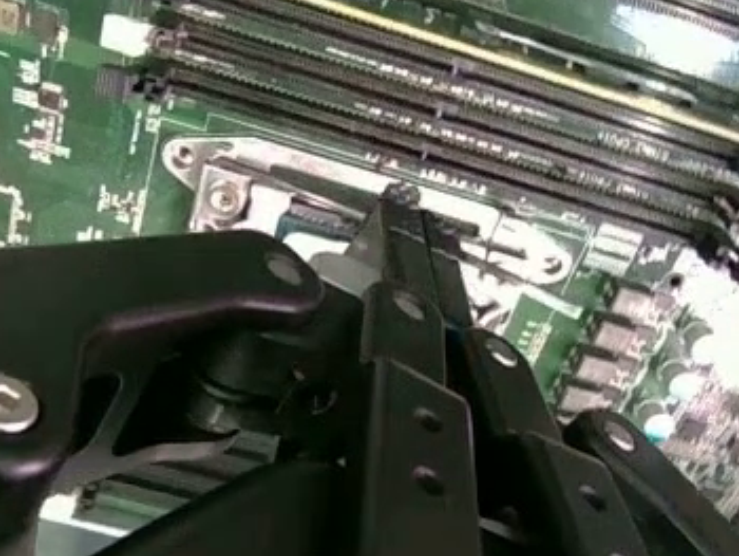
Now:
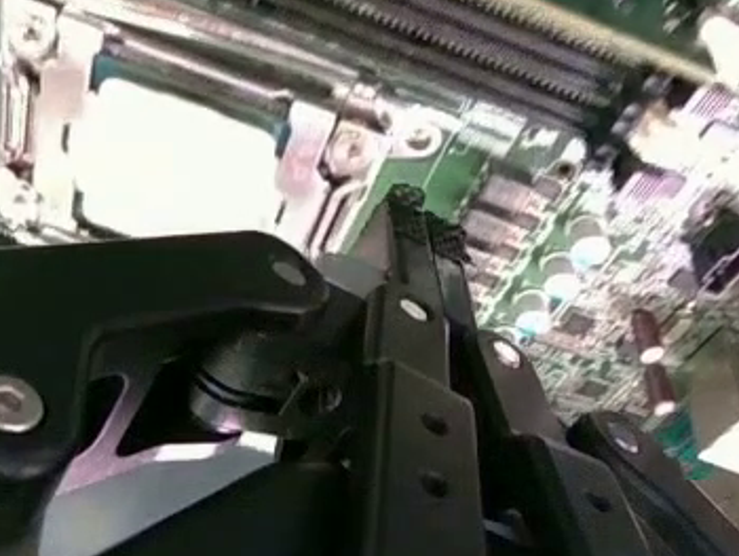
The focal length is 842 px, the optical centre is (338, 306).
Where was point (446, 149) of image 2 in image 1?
[574, 272]
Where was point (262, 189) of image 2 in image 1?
hidden
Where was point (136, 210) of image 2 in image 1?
hidden
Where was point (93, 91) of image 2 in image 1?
hidden
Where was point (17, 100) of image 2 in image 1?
hidden
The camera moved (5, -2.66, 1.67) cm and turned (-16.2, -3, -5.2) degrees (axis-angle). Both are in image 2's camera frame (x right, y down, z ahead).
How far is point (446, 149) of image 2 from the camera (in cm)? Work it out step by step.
Match in image 1: (574, 272)
Lens distortion: small
With the camera's turn undone = (574, 272) rotated by (16.2, 3, 5.2) degrees = (649, 47)
Disparity in x = 649 − 446 = 203 px
Pixels from centre = 649 − 338 = 311 px
Depth = (focal length × move right − pixels from centre × move ahead) / disparity = (842 × 5 − 311 × 1.67) / 203 = (4210 − 519.37) / 203 = 3690.63 / 203 = 18.2 cm
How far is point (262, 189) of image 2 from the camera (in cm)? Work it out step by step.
Match in image 1: hidden, so can't triangulate
Depth by eye ≈ 18.6 cm
